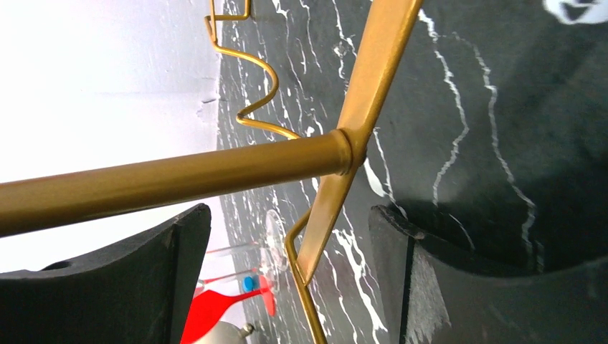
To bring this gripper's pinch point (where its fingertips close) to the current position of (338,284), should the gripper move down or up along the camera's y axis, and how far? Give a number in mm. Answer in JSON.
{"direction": "down", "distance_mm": 58}

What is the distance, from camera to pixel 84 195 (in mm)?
86

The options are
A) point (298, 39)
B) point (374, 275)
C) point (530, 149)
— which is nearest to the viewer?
point (530, 149)

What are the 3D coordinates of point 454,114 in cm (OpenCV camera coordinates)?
(5.0, -2.0, 10.3)

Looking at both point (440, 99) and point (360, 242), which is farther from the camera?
point (360, 242)

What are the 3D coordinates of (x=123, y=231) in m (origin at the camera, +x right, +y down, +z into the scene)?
(-0.477, 0.150, 0.815)

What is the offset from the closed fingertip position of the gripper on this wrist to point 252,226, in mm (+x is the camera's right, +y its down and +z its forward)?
(-75, 64, 341)

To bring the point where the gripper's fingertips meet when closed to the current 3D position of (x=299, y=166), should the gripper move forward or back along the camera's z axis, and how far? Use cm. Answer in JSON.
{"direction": "back", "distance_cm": 4.9}

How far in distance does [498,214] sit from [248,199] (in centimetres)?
41.5

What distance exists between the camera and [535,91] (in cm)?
7.9

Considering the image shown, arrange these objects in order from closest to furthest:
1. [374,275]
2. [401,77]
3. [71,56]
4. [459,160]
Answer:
[459,160] → [401,77] → [374,275] → [71,56]

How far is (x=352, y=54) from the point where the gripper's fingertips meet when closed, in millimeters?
84

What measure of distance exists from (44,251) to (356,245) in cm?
89.2

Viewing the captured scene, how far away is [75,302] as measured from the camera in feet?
0.197

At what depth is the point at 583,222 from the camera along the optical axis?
7.3 centimetres

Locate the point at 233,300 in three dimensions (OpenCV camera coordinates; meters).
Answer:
(-0.101, 0.178, 0.440)

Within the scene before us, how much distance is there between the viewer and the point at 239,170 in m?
0.096

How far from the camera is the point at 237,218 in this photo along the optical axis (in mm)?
627

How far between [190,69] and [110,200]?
52.7cm

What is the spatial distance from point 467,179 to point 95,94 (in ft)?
2.070

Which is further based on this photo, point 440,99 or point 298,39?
point 298,39

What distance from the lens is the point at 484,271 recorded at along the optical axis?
67mm

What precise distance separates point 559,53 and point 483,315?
0.063 meters

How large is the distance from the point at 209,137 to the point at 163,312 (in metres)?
0.705

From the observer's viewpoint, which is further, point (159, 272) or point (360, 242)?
point (360, 242)

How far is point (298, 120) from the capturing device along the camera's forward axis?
0.237 m

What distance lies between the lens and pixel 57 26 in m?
0.420
